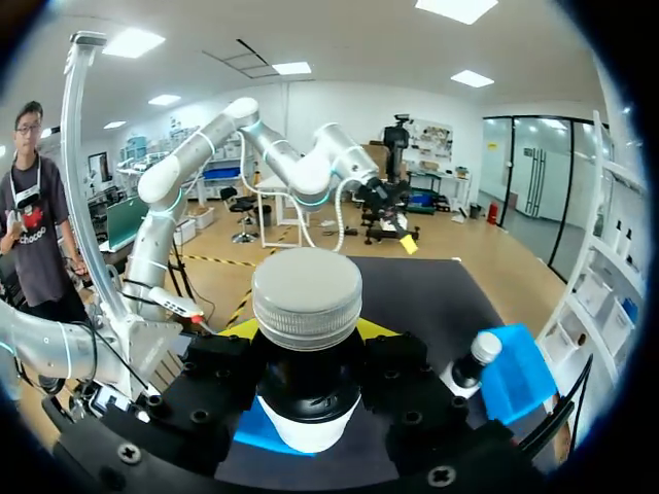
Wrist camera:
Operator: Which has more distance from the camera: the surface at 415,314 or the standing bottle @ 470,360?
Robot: The surface at 415,314
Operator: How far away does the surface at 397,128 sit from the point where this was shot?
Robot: 218 centimetres
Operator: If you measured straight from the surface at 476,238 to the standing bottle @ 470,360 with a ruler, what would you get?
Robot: 343 centimetres
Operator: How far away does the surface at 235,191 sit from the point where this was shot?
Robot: 262 centimetres
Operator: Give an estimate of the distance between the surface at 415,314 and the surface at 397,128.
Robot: 236 centimetres
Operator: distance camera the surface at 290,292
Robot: 8 centimetres
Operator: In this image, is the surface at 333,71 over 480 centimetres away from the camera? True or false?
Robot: False
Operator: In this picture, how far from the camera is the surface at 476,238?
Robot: 276 centimetres
